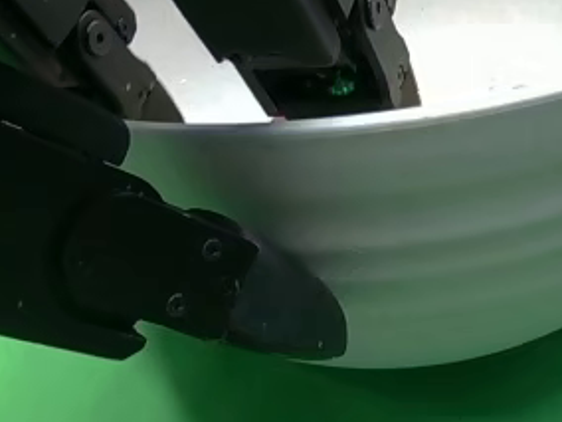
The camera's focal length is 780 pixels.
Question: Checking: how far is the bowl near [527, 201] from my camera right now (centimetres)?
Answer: Close to 14.2 cm.

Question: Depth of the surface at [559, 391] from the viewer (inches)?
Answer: Approximately 7.4 in.

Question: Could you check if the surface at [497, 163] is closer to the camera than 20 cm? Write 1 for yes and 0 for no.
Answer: 1

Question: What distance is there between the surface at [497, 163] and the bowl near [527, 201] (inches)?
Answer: Approximately 0.5 in.

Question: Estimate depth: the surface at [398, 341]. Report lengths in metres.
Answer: That's 0.171 m.

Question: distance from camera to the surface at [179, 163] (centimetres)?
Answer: I'd say 14.8 cm.

